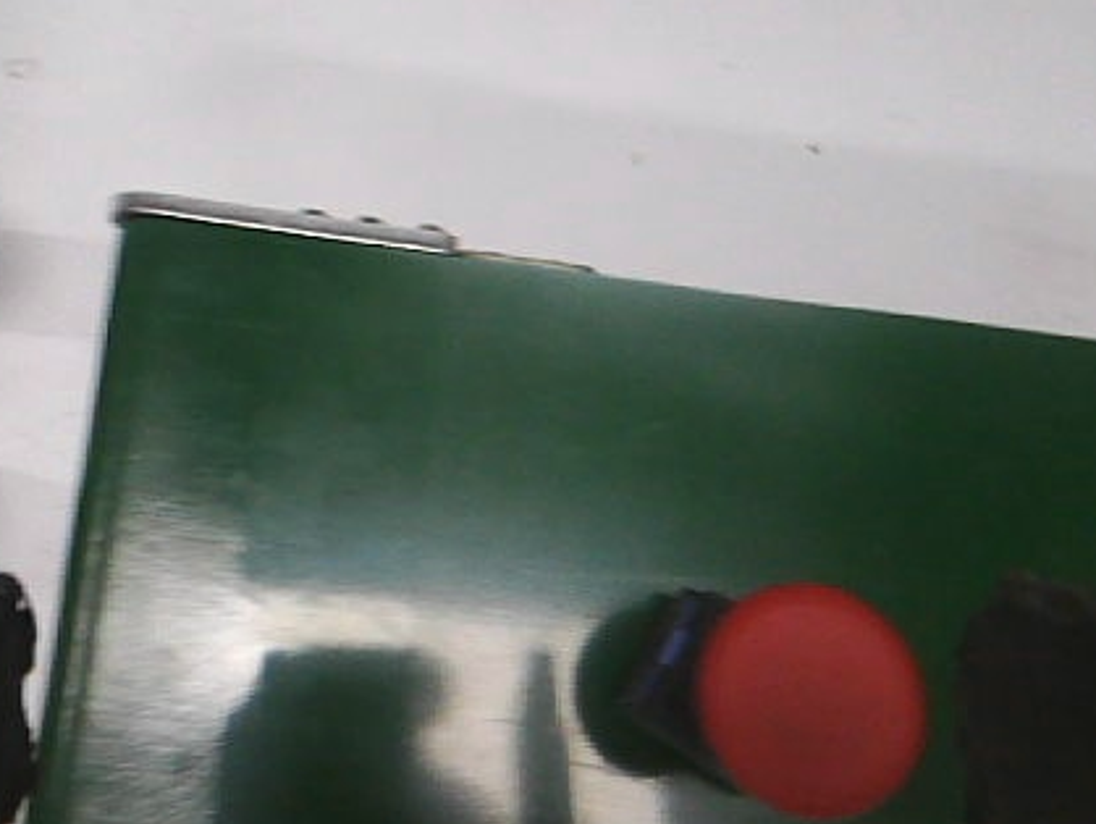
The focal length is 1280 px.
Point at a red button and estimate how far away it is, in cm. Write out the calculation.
Pixel: (811, 688)
Edges: (811, 586), (811, 817)
Span in pixels = 817 − 586 = 231 px
Real span ≈ 3.8 cm
Depth = focal length × real span ÷ span in pixels = 1280 × 3.8 ÷ 231 = 21.1 cm
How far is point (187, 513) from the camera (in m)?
0.279
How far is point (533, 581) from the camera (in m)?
0.282
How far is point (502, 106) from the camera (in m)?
0.383
